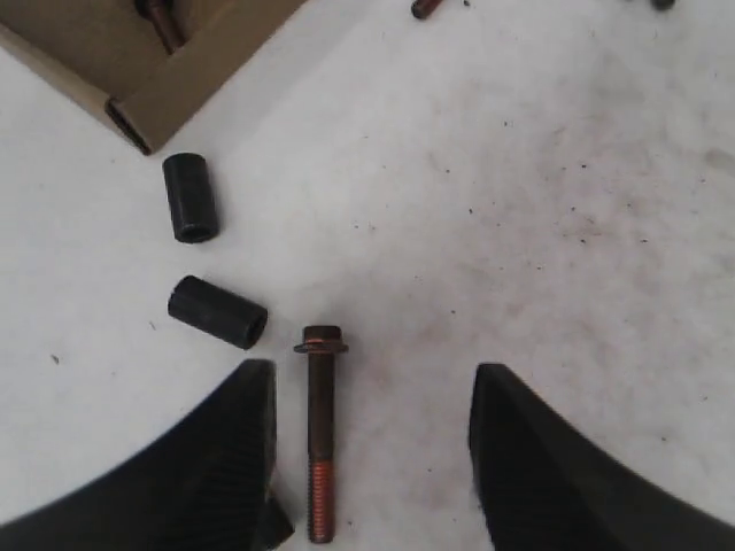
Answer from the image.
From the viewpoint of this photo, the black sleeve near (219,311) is 21.2 centimeters away.
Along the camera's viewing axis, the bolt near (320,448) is 20.0 centimeters out.
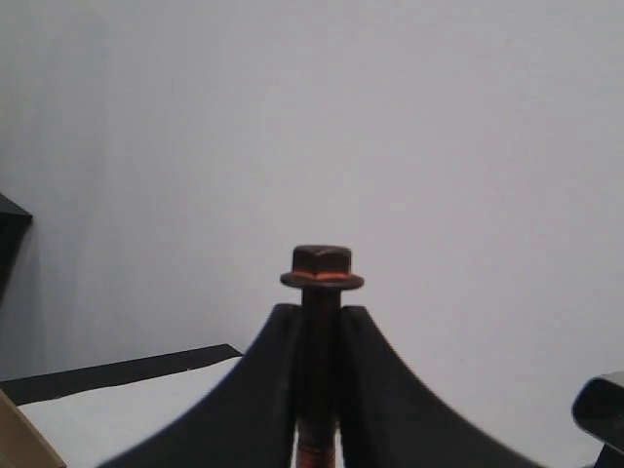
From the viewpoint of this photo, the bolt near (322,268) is 11.1 centimeters away.
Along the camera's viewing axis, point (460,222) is 72.8 centimeters out.
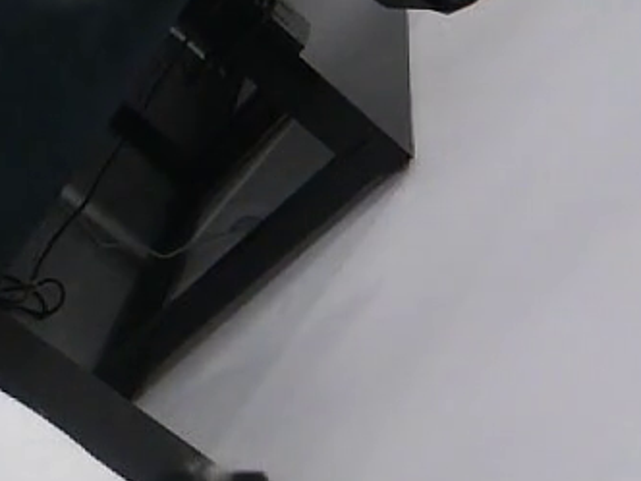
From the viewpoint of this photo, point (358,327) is 111.1 centimeters away.
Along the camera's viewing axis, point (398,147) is 130.4 centimeters out.
